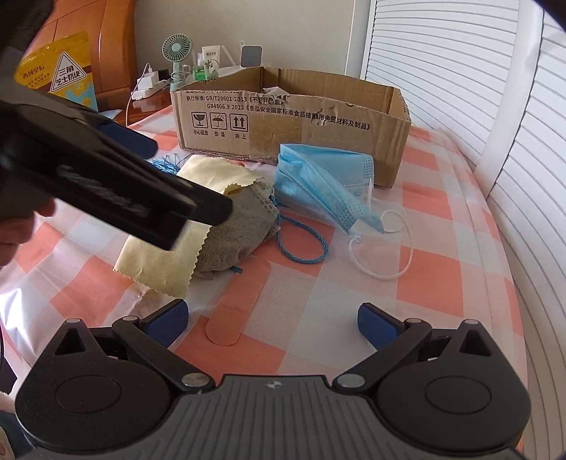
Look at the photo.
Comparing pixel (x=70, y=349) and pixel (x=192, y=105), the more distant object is pixel (x=192, y=105).
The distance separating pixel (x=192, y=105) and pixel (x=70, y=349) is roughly ten inches.
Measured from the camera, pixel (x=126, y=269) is six inches away.
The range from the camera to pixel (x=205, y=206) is five inches.
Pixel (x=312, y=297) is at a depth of six inches.
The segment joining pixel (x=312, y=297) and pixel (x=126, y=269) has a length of five inches.
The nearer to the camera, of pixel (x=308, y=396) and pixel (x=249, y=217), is pixel (x=308, y=396).
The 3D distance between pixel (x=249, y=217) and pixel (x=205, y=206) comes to two inches.
